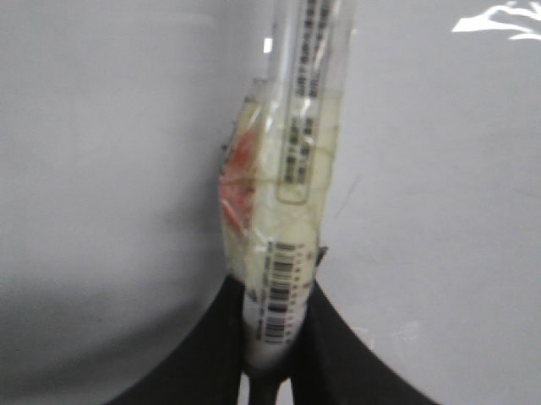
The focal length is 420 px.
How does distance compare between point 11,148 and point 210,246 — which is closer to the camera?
point 11,148

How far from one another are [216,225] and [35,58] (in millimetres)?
66

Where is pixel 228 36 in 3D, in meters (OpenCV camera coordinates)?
(-0.011, -0.040, 0.113)

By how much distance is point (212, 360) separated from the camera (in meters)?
0.07

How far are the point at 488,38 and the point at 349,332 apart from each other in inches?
4.06

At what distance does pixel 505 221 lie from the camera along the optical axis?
0.514 feet

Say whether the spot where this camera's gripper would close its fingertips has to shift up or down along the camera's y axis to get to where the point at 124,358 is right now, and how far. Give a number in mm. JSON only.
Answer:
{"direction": "down", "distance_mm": 24}

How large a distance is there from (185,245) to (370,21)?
0.284 ft

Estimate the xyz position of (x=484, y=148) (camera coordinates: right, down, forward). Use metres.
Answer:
(0.073, -0.013, 0.144)

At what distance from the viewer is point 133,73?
0.363 ft

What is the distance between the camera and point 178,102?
0.12 meters

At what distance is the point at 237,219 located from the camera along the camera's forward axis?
10.5 centimetres

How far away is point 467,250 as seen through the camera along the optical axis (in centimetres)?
15.7

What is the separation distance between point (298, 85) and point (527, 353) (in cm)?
17.8

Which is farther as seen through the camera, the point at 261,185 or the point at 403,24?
the point at 403,24

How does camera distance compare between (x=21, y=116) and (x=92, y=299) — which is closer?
(x=21, y=116)

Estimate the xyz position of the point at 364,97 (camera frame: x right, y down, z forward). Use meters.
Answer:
(0.029, -0.027, 0.128)

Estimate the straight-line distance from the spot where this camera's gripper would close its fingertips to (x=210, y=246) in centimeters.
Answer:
2.8

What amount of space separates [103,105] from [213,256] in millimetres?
56

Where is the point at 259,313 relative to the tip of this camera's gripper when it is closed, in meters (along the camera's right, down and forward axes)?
(-0.002, -0.006, -0.028)

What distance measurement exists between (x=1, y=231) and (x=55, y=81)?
0.146ft

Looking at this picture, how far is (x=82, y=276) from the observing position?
0.410ft

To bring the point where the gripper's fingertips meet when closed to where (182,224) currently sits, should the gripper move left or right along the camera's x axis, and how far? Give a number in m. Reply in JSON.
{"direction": "left", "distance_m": 0.027}

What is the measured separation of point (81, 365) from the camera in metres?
0.14

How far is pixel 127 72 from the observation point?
0.11 meters

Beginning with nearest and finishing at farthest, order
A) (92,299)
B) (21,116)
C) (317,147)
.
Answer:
(317,147) → (21,116) → (92,299)

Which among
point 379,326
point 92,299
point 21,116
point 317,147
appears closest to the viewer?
point 317,147
